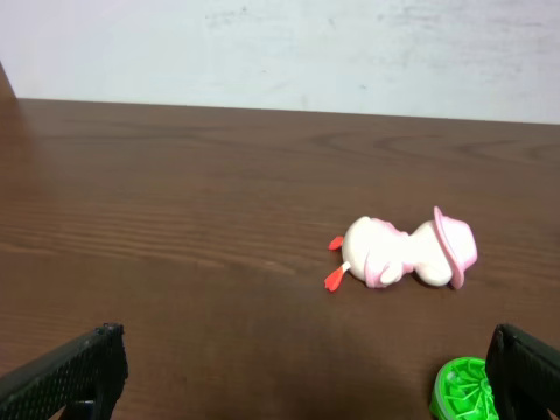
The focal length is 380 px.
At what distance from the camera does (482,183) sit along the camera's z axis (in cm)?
42.8

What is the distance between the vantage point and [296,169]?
0.46 metres

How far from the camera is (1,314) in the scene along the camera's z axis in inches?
11.85

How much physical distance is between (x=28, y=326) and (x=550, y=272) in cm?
42.7

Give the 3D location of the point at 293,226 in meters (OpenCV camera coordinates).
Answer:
(0.014, 0.017, 0.377)

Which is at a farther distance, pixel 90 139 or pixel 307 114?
pixel 307 114

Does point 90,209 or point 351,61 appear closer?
point 90,209

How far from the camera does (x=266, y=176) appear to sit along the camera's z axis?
0.45 m

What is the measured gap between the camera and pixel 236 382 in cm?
25.1

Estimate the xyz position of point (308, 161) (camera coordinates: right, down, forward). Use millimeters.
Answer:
(37, -61, 477)

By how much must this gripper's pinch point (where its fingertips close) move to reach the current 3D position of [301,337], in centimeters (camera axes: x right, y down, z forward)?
(1.2, 5.9, 18.1)

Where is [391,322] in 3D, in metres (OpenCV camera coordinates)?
(0.085, 0.086, 0.284)

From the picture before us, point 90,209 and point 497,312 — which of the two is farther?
point 90,209

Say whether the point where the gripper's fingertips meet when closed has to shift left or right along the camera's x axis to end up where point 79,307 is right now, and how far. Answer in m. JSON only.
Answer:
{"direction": "left", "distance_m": 0.161}

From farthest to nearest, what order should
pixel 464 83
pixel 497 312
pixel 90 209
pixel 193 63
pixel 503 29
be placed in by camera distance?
pixel 193 63 → pixel 464 83 → pixel 503 29 → pixel 90 209 → pixel 497 312

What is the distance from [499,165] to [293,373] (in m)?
0.38

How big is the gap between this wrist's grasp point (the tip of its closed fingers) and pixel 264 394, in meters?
0.17

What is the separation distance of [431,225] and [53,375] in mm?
282

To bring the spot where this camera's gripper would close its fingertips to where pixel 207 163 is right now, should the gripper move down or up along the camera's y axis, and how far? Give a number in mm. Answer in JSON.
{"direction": "up", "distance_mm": 91}

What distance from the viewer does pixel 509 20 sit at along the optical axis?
1.537 feet

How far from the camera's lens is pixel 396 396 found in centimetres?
23.9

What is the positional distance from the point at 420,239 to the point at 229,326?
6.45 inches

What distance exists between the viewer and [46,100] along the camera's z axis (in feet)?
2.15

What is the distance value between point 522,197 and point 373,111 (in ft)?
0.83

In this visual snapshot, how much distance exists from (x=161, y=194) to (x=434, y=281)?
296 millimetres

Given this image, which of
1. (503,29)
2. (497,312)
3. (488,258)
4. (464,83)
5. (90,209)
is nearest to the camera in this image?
(497,312)

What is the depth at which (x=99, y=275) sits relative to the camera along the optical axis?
331 millimetres
